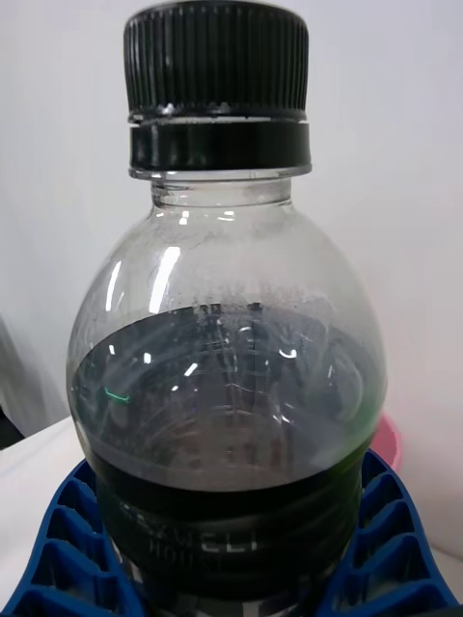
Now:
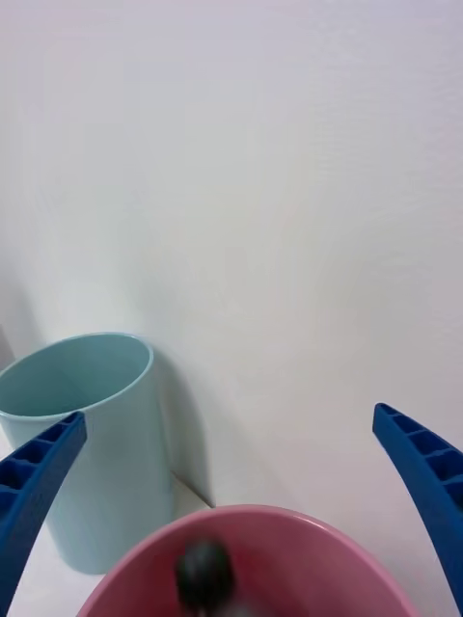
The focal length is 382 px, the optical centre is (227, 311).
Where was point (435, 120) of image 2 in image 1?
[350, 184]
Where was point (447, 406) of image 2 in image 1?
[390, 327]
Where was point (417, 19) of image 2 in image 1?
[333, 144]
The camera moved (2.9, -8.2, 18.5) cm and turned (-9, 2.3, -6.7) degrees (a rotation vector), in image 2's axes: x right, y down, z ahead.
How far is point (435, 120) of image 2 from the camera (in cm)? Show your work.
Same point in image 1: (350, 184)
Lens distortion: small
Corrected for the turn = (350, 184) rotated by (9, -2.3, 6.7) degrees = (359, 131)
Disparity in x = 359 - 435 = -76 px
Pixels from centre = 359 - 227 = 132 px
Depth = (focal length * move right - pixels from centre * move ahead) / disparity = (382 * 2.9 - 132 * 18.5) / (-76) = (1107.8 - 2442) / (-76) = -1334.2 / (-76) = 17.6 cm
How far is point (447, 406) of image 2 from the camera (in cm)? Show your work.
Same point in image 1: (390, 327)
Lens distortion: small
Corrected for the turn = (390, 327) rotated by (9, -2.3, 6.7) degrees = (373, 285)
Disparity in y = 285 - 406 = -121 px
Pixels from centre = 285 - 311 = -26 px
Depth = (focal length * move down - pixels from centre * move ahead) / disparity = (382 * (-8.2) - (-26) * 18.5) / (-121) = (-3132.4 - (-481)) / (-121) = -2651.4 / (-121) = 21.9 cm
